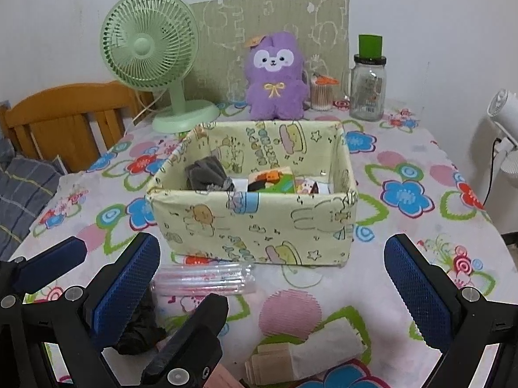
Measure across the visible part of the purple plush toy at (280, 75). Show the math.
Actual size ≈ 12.6 cm
Edges: (246, 77), (301, 75)
Apparent size = sqrt((301 - 246)^2 + (77 - 75)^2) = 55 px
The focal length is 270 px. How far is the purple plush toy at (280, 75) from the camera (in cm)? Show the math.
Depth = focal length * actual size / apparent size = 270 * 12.6 / 55 = 61.9 cm
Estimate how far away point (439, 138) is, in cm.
71.7
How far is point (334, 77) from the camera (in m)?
0.67
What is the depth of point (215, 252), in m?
0.27
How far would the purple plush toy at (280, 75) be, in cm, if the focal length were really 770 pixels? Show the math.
Depth = focal length * actual size / apparent size = 770 * 12.6 / 55 = 176.4 cm
